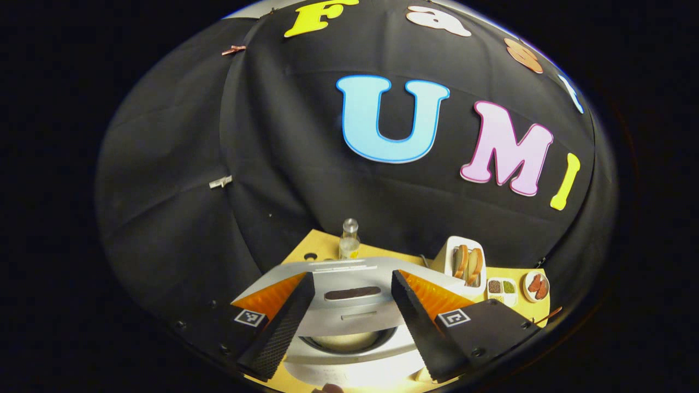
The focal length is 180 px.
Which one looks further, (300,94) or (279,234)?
(279,234)

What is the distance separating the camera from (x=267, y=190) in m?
0.655

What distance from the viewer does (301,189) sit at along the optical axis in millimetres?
603

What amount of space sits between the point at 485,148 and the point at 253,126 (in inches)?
31.17

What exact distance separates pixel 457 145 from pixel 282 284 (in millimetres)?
529

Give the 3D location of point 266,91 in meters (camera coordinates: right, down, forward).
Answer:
(-0.294, -0.436, 0.446)

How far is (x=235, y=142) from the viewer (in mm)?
549

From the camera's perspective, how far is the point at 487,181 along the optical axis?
41.6 cm

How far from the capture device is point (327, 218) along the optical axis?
2.059ft

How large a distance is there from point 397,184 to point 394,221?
14.7cm

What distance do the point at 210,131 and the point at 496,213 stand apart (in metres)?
1.105

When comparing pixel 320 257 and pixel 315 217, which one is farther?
pixel 315 217

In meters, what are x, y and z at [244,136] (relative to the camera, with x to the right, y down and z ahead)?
(-0.412, -0.283, 0.549)

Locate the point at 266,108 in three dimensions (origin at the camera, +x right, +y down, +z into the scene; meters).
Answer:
(-0.294, -0.368, 0.482)

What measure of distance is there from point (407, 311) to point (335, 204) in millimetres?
518

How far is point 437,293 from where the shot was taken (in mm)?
101

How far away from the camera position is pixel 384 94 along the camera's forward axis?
1.324 ft

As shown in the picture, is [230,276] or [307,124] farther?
[230,276]

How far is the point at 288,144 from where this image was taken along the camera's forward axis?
537 millimetres

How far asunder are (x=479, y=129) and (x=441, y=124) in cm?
12.4

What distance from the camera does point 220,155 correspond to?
21.58 inches
